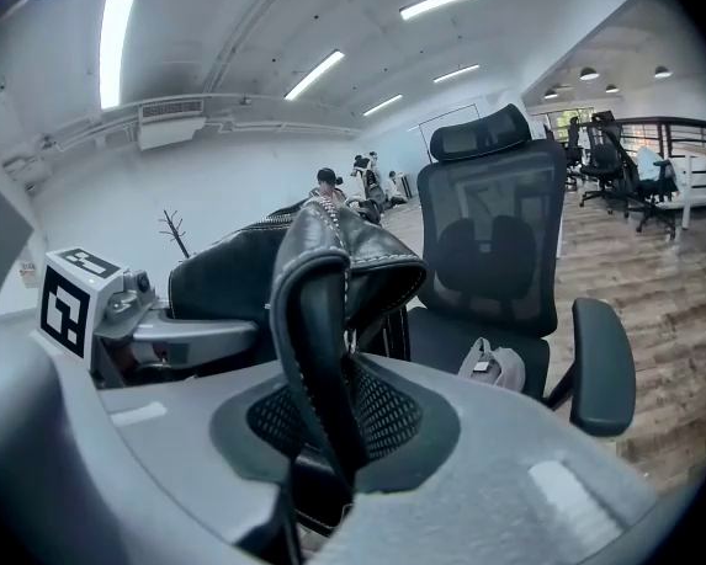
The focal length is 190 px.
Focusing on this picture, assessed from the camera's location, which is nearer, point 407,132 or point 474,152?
point 474,152

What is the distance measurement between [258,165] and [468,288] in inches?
148.86

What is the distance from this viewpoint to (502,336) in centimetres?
48.6

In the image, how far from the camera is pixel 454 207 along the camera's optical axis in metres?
0.564

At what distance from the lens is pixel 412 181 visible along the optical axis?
4078mm

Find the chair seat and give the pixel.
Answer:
(535, 364)

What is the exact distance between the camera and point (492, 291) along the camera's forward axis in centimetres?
51.2

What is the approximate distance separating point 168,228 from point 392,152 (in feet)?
16.743

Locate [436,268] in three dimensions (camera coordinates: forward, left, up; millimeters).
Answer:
(649, -305, 46)

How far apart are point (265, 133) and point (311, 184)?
1437 millimetres

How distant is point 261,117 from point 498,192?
3.976 meters

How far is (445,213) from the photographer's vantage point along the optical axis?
1.943ft

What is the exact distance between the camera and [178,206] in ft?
6.282

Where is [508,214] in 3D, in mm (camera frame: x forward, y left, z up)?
(433, -451, 184)

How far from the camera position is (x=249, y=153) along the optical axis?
265.7 centimetres

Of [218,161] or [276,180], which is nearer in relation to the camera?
[218,161]

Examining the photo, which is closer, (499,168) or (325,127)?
(499,168)

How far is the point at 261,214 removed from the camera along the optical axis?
293.2cm
